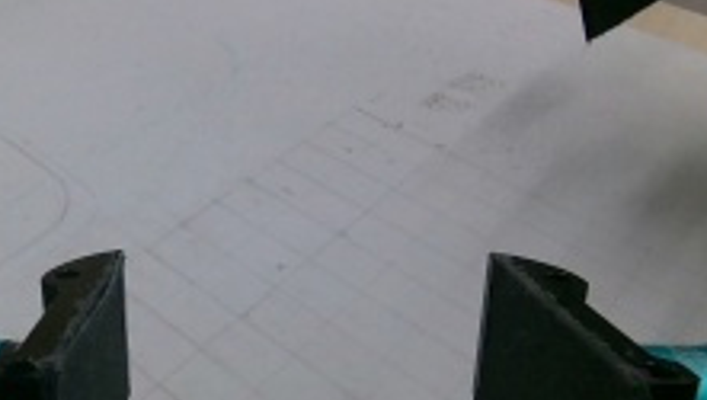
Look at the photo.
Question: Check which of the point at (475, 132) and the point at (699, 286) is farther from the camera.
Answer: The point at (475, 132)

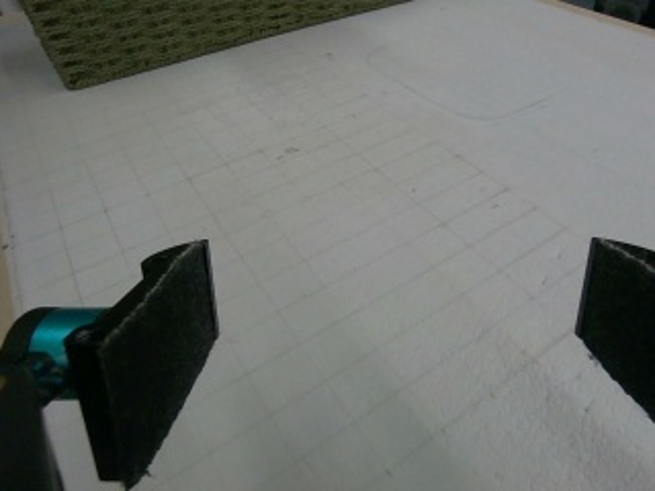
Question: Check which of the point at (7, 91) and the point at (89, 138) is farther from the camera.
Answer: The point at (7, 91)

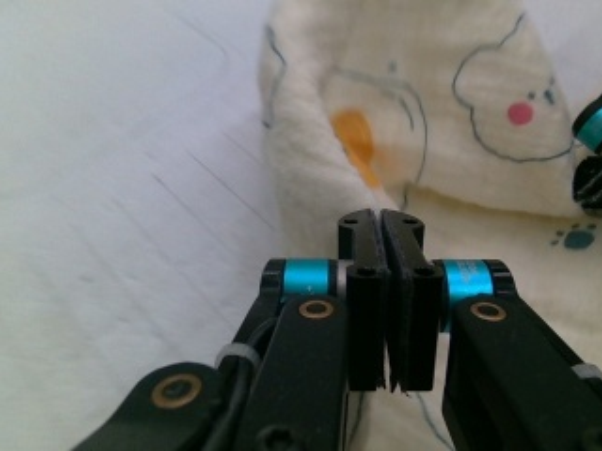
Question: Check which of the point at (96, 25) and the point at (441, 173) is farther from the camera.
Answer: The point at (96, 25)

